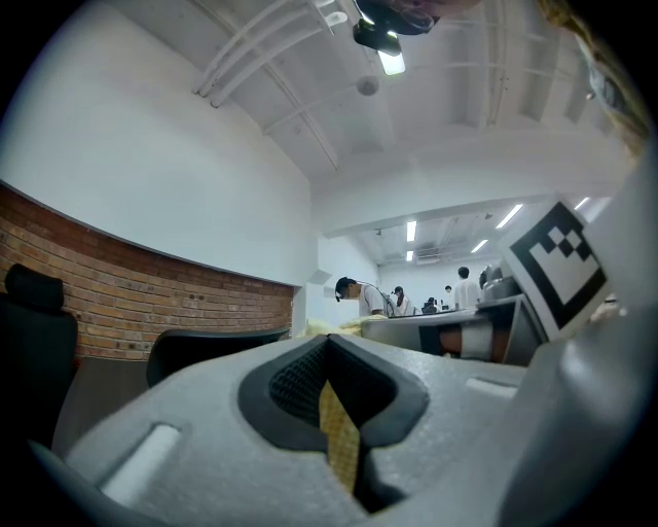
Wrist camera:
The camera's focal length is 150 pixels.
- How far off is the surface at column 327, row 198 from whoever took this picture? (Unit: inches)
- Around 84.1 in.
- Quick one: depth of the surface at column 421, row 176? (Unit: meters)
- Depth: 1.598 m.
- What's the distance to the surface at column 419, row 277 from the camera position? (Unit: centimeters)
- Looks like 540.0 cm.
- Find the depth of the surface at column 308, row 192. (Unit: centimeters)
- Its depth is about 226.0 cm.
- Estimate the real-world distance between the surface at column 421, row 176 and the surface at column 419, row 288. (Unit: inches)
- Estimated: 190.5 in.
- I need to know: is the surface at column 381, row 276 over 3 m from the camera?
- Yes.
